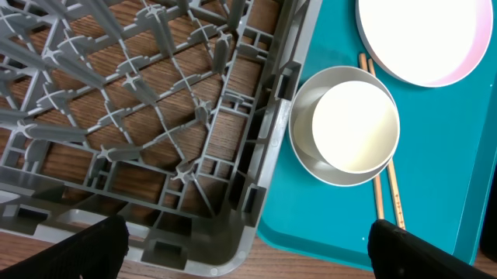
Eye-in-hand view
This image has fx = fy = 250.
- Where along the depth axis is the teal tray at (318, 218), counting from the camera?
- 292 millimeters
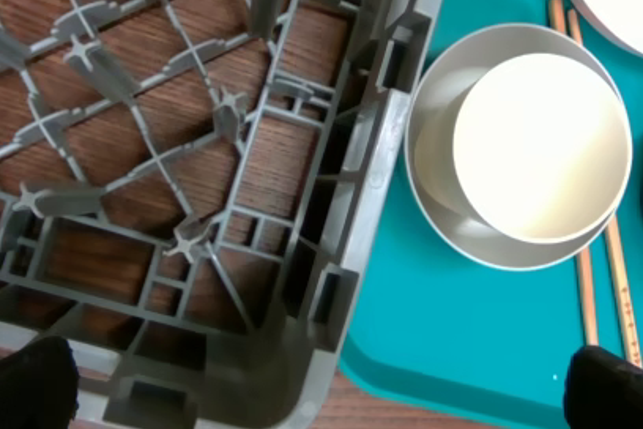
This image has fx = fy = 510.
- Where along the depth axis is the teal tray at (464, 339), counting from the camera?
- 291 millimeters
